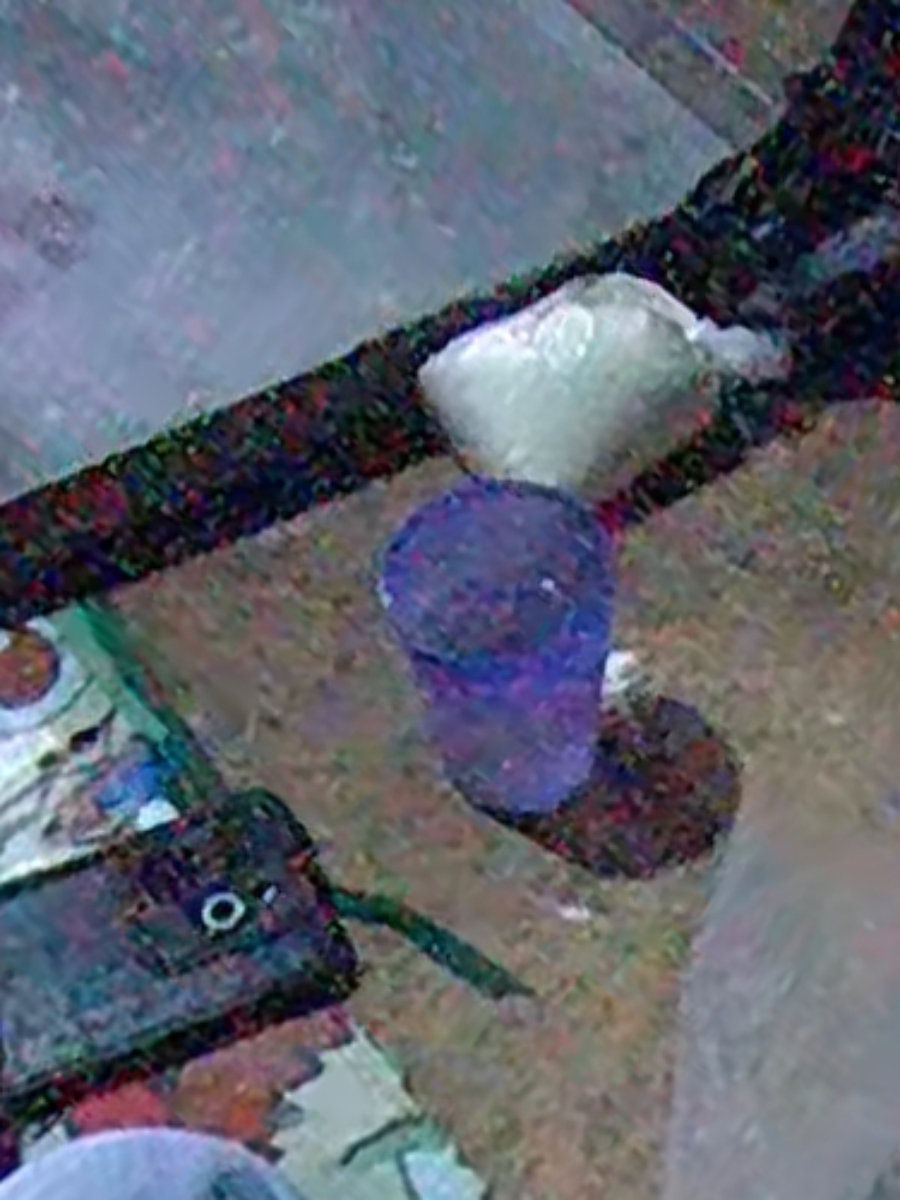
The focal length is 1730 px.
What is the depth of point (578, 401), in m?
0.692
